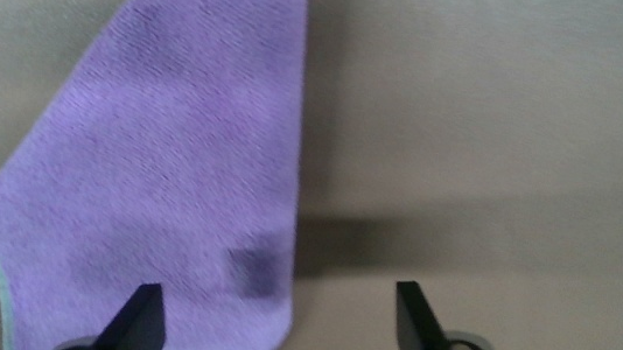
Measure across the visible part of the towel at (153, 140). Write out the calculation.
Physical span: about 10.5 cm
Edges: (66, 83), (294, 232)
Span in pixels = sqrt((294 - 66)^2 + (232 - 83)^2) = 272 px
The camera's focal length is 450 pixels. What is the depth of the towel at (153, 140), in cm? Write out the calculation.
Depth = focal length * physical span / span in pixels = 450 * 10.5 / 272 = 17.4 cm
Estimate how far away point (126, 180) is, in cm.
17.9
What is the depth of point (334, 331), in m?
0.20
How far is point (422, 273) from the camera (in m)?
0.19
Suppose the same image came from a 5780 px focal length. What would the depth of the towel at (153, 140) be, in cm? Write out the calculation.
Depth = focal length * physical span / span in pixels = 5780 * 10.5 / 272 = 223.1 cm
